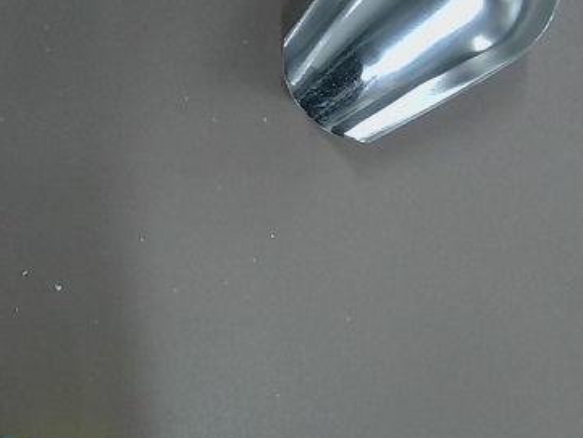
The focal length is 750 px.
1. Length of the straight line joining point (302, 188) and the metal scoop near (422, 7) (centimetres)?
My estimate is 11.3 centimetres.
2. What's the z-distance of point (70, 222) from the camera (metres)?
Point (70, 222) sits about 0.398 metres away.
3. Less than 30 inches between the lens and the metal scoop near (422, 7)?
Yes
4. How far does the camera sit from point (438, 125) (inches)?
It's 16.1 inches away.
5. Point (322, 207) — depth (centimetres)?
Estimated at 40.8 centimetres.
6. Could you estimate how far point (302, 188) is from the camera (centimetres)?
Roughly 40.6 centimetres.
